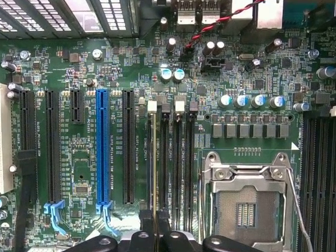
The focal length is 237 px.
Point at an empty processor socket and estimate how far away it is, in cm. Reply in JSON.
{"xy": [248, 207], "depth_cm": 19.0}
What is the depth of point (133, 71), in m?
0.188
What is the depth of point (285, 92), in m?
0.186
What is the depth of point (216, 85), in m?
0.187
